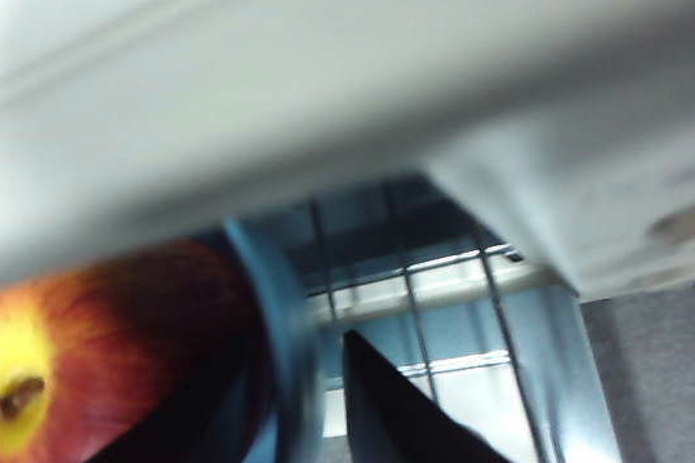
Operator: Is the apple located at [63, 382] left or right of the gripper, and by how much?
Robot: 0.045 metres to the left
